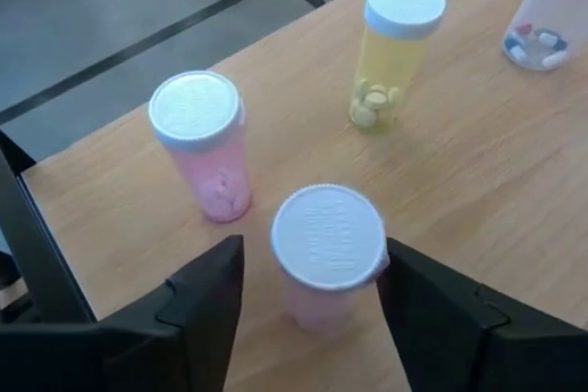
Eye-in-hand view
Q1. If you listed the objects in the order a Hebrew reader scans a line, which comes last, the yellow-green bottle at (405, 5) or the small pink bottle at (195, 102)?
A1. the small pink bottle

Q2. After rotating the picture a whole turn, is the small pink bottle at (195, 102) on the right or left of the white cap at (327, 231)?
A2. left

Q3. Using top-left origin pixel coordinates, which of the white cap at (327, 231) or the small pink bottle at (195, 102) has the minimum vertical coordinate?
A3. the small pink bottle

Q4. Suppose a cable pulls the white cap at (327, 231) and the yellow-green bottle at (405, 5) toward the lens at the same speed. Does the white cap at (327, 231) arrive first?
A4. yes

